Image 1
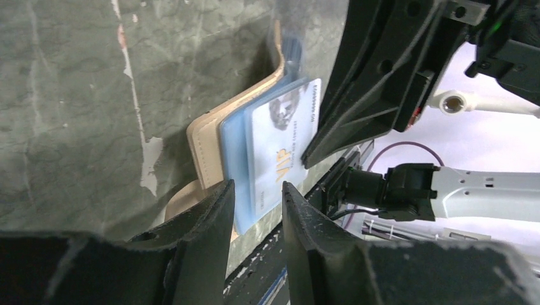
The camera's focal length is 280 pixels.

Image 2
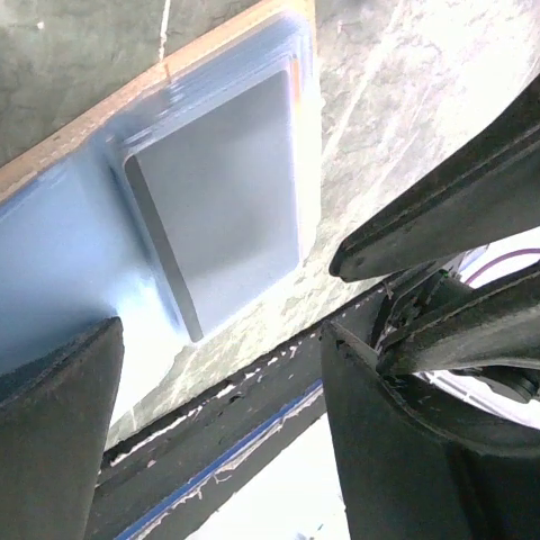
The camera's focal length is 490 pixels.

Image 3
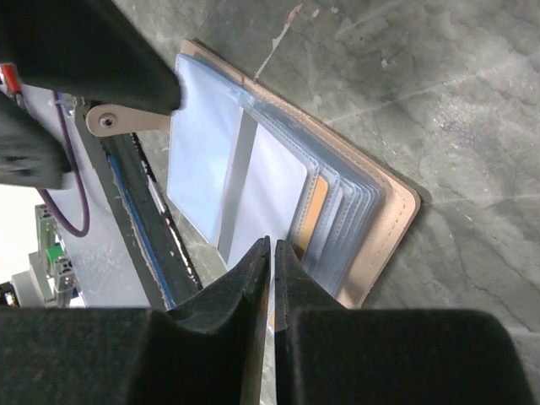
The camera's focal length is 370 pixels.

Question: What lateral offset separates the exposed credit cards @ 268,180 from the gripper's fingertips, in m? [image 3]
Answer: left 0.002 m

